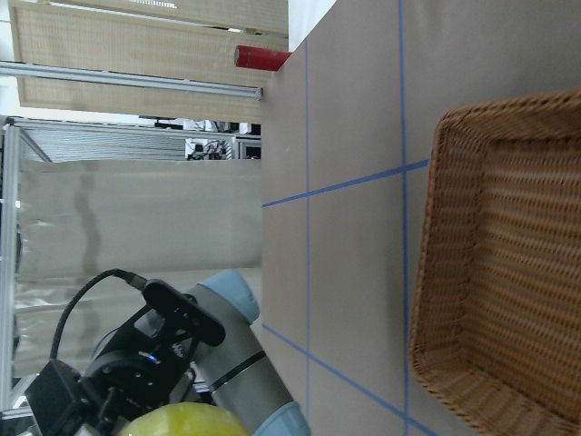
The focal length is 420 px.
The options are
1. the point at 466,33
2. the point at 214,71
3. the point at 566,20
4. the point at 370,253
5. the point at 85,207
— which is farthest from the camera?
the point at 214,71

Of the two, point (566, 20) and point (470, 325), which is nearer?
point (566, 20)

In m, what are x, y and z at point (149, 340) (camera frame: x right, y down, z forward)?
(-0.123, 0.107, 0.363)

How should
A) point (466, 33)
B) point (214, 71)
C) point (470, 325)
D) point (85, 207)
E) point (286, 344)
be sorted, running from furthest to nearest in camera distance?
1. point (214, 71)
2. point (85, 207)
3. point (286, 344)
4. point (466, 33)
5. point (470, 325)

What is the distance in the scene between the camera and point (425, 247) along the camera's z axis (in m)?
0.484

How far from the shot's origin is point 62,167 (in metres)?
1.504

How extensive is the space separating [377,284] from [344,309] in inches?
4.25

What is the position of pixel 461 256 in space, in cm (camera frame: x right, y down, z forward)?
(20.2, 4.7, 49.5)

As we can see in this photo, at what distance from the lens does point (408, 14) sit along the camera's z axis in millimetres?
631

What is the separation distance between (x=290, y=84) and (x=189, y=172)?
718mm

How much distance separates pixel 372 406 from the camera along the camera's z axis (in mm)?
651

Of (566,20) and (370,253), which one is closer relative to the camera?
(566,20)

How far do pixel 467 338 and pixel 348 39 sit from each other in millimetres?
554

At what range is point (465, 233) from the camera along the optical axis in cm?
49.2

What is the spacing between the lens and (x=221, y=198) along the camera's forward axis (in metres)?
1.418

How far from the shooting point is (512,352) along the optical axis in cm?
44.0

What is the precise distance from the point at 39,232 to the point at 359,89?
48.26 inches

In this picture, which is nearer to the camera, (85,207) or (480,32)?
(480,32)

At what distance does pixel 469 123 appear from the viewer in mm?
447

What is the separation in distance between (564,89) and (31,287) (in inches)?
59.23

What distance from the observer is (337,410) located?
731 mm

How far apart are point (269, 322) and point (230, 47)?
1.119 metres

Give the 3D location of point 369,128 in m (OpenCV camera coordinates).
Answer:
(0.130, -0.146, 0.697)
